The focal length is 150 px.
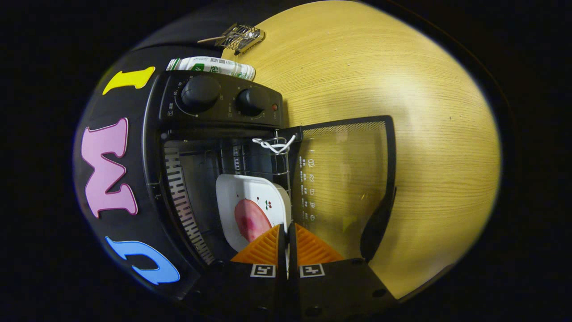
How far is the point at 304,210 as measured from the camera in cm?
23.5

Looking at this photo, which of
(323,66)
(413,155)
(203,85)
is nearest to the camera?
(203,85)

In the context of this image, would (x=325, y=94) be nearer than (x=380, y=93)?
No

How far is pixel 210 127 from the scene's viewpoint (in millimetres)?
122

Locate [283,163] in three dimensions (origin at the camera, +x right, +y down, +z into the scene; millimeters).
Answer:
(-9, -4, 181)

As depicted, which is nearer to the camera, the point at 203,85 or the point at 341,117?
the point at 203,85

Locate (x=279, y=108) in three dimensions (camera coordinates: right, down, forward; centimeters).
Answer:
(-1.5, -9.7, 19.4)

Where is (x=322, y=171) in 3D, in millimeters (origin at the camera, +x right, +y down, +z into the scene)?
(47, 8, 206)

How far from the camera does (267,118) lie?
175 millimetres

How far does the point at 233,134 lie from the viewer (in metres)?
0.148

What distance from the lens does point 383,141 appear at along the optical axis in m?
0.148

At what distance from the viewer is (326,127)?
18.7 cm

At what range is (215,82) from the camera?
102 mm

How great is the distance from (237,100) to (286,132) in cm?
7.9

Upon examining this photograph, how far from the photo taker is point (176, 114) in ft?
0.284

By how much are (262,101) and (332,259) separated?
184 millimetres

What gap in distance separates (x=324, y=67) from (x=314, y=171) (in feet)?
0.612

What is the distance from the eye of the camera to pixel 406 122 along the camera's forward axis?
0.128 metres

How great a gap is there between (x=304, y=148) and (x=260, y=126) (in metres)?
0.078

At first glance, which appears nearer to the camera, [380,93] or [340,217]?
[380,93]

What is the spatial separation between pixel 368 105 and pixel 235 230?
31.1 centimetres

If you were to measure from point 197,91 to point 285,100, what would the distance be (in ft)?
0.522

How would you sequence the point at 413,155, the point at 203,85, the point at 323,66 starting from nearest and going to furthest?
1. the point at 203,85
2. the point at 413,155
3. the point at 323,66
